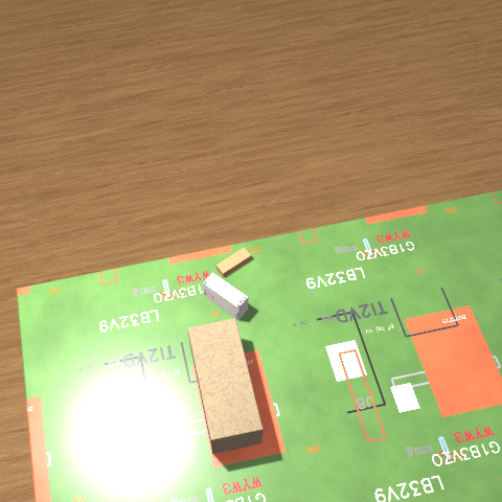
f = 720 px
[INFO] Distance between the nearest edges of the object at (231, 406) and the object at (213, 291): 25 mm
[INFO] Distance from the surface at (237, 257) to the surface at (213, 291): 81 mm
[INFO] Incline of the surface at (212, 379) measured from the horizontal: 0°
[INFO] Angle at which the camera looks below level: 60°
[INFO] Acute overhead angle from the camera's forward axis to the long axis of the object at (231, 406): 15°
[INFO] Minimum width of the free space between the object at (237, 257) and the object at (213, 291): 19 mm
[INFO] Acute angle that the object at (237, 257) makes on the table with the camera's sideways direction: 37°
